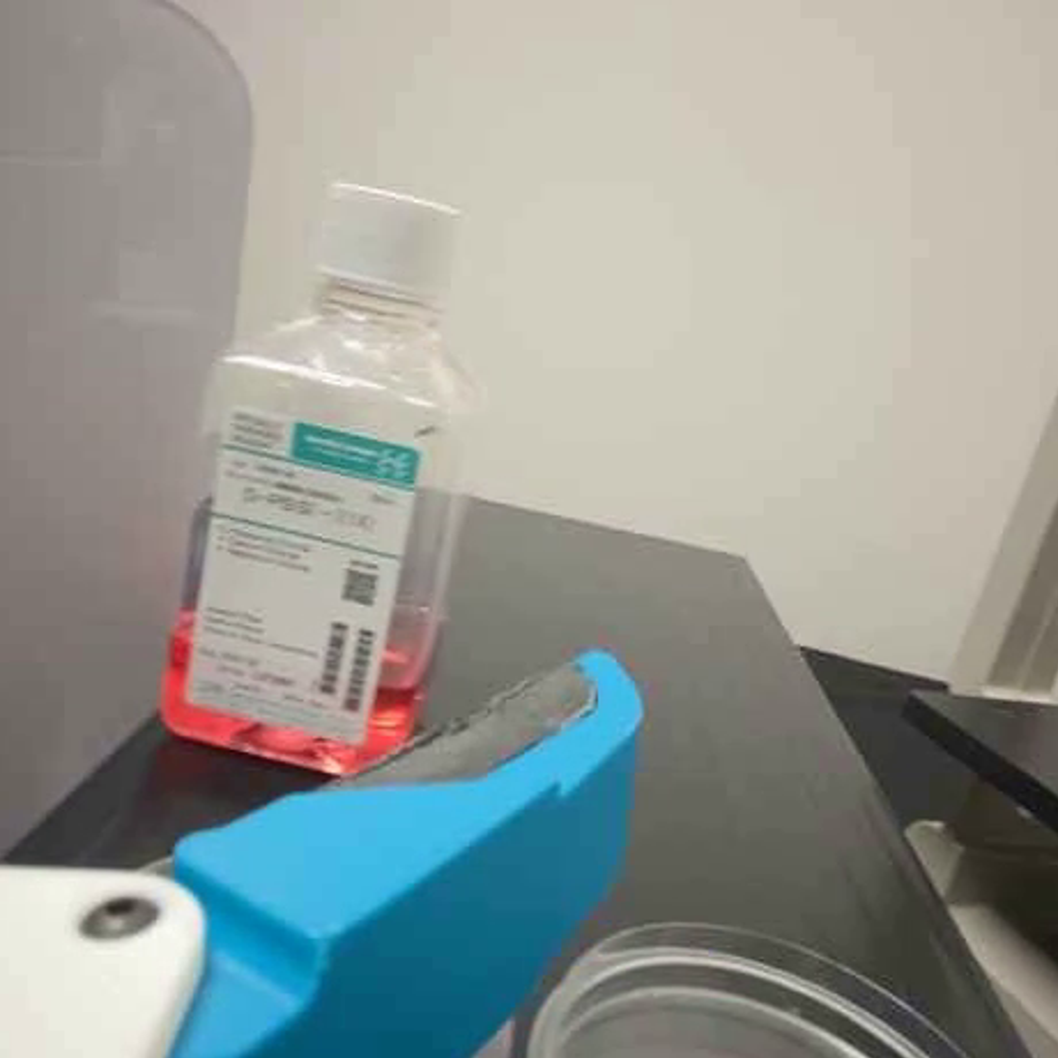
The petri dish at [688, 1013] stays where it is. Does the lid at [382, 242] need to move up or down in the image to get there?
Down.
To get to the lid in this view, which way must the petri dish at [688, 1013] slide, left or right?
Left.
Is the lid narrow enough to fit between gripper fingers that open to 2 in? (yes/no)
Yes.
